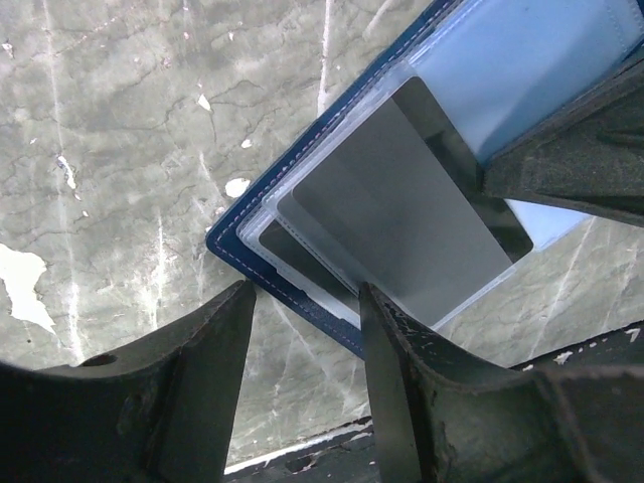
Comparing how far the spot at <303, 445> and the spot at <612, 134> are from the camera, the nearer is the spot at <612, 134>.
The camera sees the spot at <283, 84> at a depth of 124mm.
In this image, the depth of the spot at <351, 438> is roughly 204mm.
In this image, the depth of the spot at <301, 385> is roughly 182mm.
